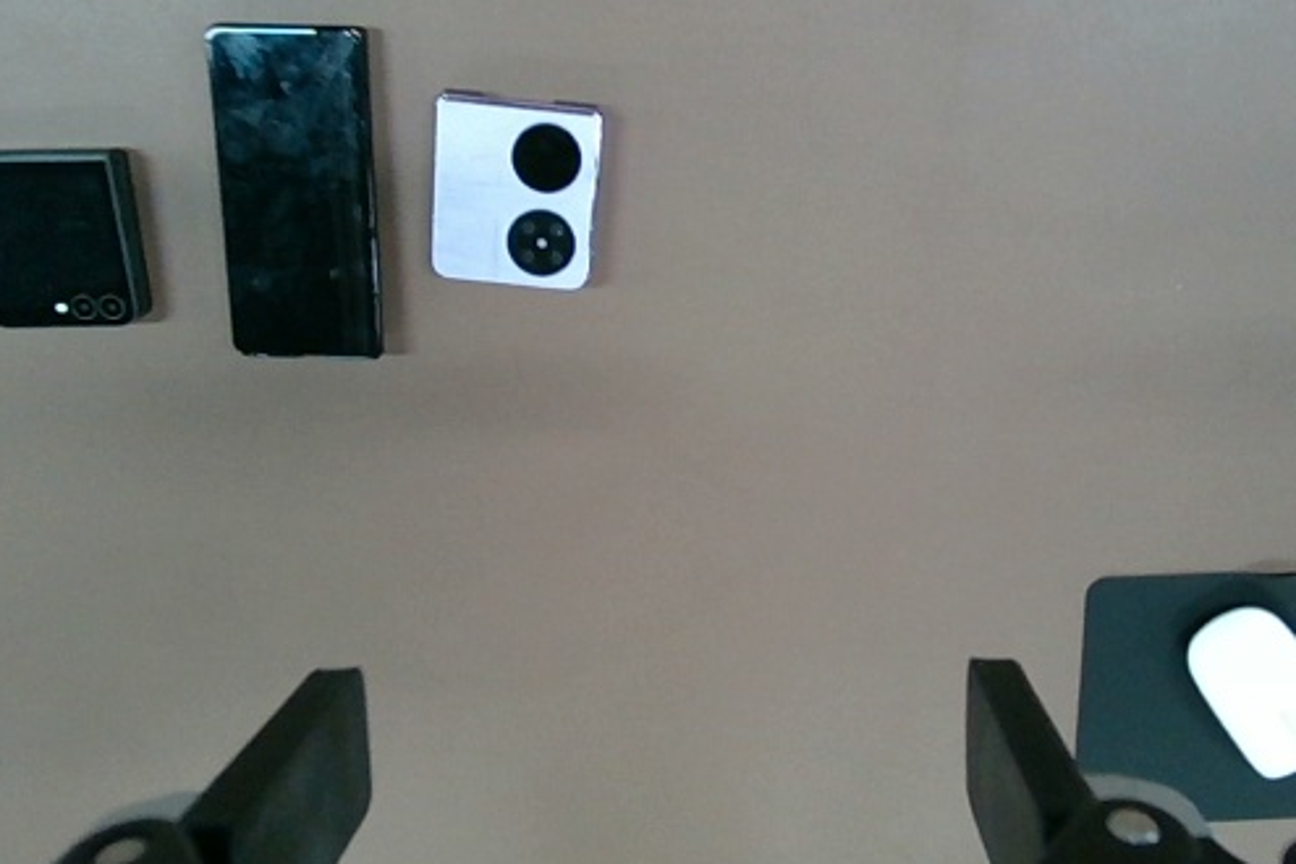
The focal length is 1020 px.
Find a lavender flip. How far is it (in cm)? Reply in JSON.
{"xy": [522, 192], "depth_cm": 47.4}
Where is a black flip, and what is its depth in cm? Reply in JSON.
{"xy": [48, 239], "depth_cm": 47.6}
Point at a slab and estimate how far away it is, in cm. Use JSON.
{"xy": [297, 192], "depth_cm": 47.1}
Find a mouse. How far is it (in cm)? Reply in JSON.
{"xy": [1271, 689], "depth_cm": 53.8}
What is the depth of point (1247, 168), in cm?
48.5
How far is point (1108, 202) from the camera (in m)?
0.489
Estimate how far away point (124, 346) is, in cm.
50.2
